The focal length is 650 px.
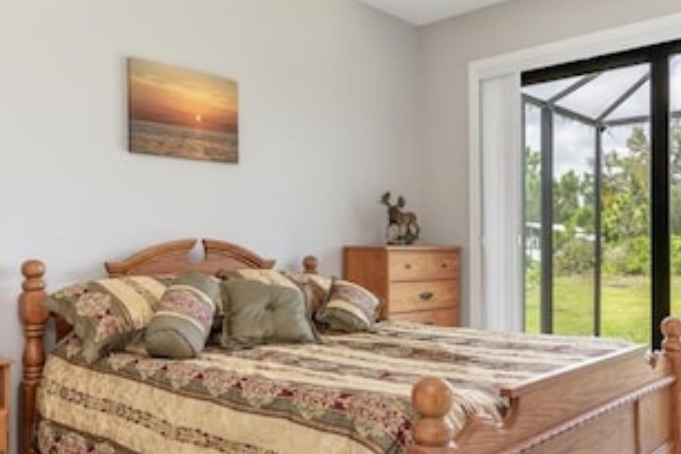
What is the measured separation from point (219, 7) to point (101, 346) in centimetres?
199

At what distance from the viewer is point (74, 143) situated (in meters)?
3.16

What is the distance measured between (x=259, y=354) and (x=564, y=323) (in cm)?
251

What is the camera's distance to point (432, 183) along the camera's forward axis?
187 inches

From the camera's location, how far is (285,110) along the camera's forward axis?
401cm

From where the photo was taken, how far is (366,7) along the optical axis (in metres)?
4.51

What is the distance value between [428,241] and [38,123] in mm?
2672

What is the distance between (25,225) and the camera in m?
3.00

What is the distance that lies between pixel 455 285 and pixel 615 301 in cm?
105

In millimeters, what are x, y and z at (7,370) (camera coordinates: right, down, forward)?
(-1274, 564, 2719)

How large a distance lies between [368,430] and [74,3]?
2.54 meters

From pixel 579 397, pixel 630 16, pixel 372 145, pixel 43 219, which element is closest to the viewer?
pixel 579 397

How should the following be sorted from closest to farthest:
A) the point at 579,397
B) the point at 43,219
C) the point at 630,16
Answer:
the point at 579,397 → the point at 43,219 → the point at 630,16

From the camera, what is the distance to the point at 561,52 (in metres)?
4.03

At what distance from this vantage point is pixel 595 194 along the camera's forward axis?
13.5 feet

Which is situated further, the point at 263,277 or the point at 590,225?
the point at 590,225

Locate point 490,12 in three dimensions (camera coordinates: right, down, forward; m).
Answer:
(1.05, -1.47, 4.43)

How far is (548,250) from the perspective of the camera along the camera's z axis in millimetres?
4375

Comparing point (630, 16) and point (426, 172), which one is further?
point (426, 172)

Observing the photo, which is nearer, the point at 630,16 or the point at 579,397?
the point at 579,397

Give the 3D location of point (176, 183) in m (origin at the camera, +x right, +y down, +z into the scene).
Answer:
(-0.82, -0.22, 3.50)

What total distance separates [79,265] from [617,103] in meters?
3.20

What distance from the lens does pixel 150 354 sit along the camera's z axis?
8.32 feet
